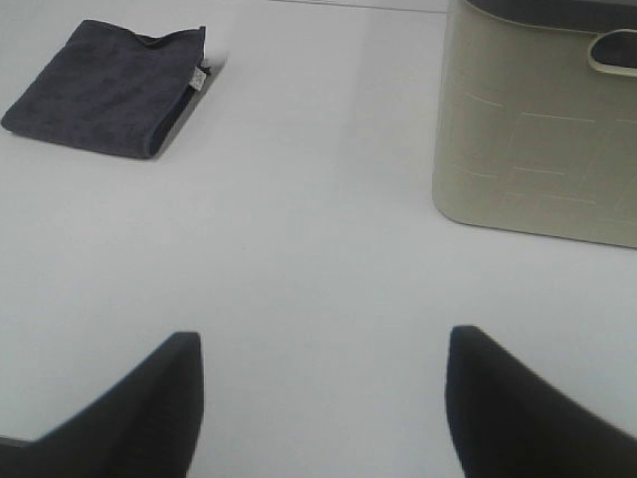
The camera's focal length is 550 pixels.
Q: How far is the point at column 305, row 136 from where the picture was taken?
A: Approx. 544 millimetres.
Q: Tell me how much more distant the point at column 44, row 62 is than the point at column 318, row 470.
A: Approx. 265 millimetres.
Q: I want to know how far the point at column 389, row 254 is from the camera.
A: Approx. 455 millimetres.
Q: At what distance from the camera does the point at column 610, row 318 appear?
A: Approx. 417 millimetres.
